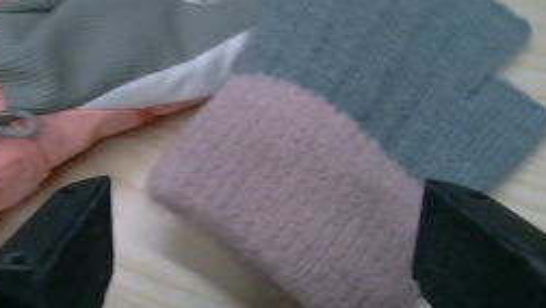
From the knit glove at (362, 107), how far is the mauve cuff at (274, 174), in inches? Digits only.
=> 1.7
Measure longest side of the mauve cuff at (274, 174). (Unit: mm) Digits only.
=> 81
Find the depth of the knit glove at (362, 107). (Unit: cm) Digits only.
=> 15.5
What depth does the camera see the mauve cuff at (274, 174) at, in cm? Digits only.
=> 13.8
